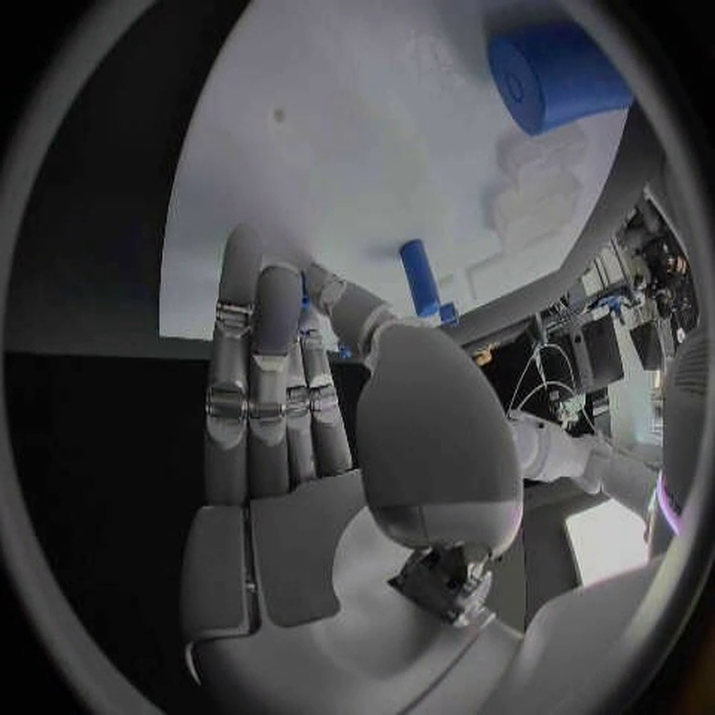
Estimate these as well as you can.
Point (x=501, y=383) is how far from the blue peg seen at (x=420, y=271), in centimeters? 297.2 centimeters.
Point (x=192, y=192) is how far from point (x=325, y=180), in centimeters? 6.0 centimeters.
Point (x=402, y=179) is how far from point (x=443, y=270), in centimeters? 10.8 centimeters.
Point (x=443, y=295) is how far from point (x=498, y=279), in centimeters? 7.7 centimeters.
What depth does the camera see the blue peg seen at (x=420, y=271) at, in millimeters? 110 millimeters.
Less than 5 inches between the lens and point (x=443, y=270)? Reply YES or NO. NO.
